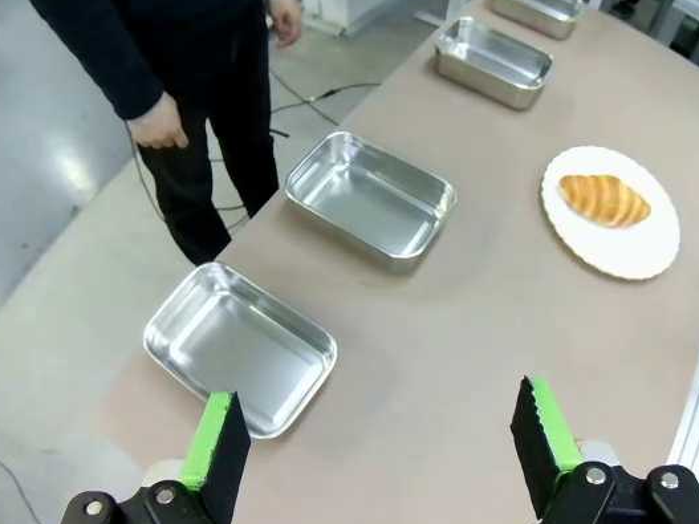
Input: closer one? the spot at <622, 35> / the spot at <190, 0>
Output: the spot at <190, 0>
Input: Give me the depth of the spot at <413, 82>. Roughly is fine.
Output: around 735 mm
Input: How far from the spot at <585, 512> is the spot at <41, 208>? Roughly is fine.
Output: around 2156 mm
Input: Along the viewing direction, how far away is the spot at <610, 40>? Roughly is fine.
Output: around 835 mm
Input: Work out how far the spot at <234, 27> is from the camera's viewpoint. Roughly is fine.
Output: around 792 mm
